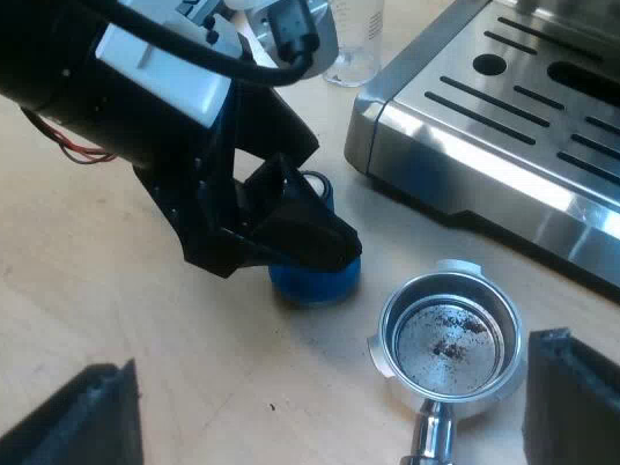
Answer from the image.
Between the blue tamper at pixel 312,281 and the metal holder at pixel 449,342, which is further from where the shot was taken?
It's the blue tamper.
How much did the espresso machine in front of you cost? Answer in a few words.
I can't tell its price.
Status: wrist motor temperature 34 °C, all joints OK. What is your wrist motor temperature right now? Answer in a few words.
34 °C
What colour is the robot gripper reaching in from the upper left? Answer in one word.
Black
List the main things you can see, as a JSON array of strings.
["robot gripper", "tamper", "portafilter", "espresso machine drip tray", "clear glass", "wooden table"]
